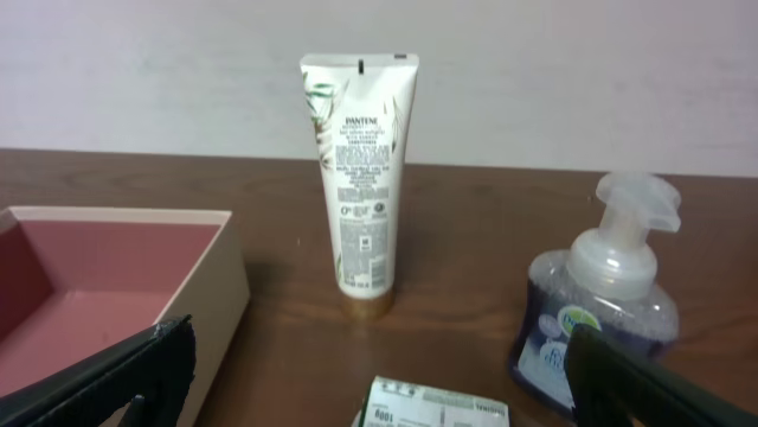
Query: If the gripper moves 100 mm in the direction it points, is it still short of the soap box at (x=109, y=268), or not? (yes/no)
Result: Yes.
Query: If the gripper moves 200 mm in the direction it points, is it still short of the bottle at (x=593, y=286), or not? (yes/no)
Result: No.
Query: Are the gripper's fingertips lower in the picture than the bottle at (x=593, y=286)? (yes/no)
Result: Yes.
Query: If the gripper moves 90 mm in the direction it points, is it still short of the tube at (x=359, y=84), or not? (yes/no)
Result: Yes.
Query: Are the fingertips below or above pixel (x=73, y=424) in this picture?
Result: Above.
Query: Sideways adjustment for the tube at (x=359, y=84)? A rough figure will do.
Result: 1 cm left.
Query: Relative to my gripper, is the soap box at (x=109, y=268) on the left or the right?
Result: Left.
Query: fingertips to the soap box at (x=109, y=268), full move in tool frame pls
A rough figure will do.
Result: 24 cm left, then 12 cm down, then 21 cm forward.
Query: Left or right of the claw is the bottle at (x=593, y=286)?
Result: Right.
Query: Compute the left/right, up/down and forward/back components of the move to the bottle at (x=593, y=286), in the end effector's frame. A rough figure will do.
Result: 12 cm right, then 5 cm down, then 10 cm forward.
